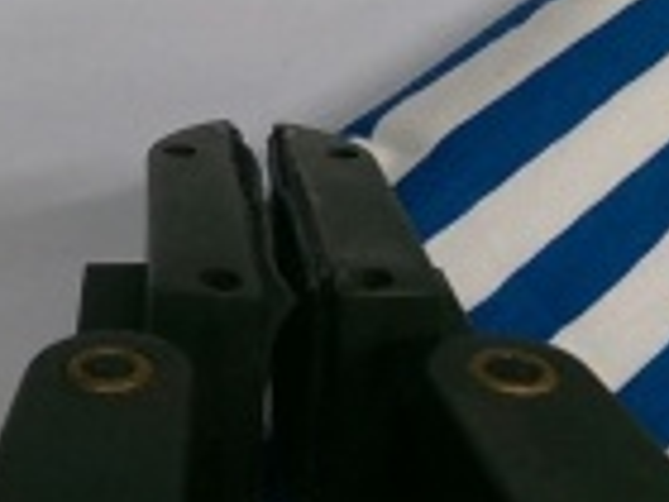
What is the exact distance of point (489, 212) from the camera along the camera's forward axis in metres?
0.150

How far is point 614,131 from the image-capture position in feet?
0.553

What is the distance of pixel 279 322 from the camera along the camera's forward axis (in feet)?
0.301

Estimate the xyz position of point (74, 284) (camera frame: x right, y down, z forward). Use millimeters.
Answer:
(-33, 4, 128)

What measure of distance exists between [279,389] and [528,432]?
0.029 metres

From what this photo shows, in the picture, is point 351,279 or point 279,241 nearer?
point 351,279

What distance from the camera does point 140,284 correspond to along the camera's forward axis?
94mm

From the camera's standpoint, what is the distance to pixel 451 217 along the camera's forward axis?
0.479 ft

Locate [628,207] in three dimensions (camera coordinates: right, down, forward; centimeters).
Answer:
(4.3, -0.7, 16.3)

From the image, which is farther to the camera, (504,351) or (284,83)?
(284,83)

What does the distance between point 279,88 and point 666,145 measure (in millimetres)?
64

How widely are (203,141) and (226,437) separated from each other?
0.040 meters

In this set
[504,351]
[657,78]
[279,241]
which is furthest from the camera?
[657,78]

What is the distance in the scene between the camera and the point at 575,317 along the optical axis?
0.149 meters

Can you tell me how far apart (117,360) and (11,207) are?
59mm

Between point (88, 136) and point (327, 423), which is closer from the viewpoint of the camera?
point (327, 423)

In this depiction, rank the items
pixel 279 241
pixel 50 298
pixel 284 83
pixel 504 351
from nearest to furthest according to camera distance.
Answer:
pixel 504 351 → pixel 279 241 → pixel 50 298 → pixel 284 83

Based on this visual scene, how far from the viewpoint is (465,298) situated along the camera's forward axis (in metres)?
0.141

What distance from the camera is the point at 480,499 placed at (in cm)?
6.9

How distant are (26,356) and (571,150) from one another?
0.088 meters

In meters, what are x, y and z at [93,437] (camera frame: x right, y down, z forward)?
(-0.016, 0.012, 0.067)

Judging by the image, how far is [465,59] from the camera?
163 millimetres

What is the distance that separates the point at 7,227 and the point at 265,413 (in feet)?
0.187
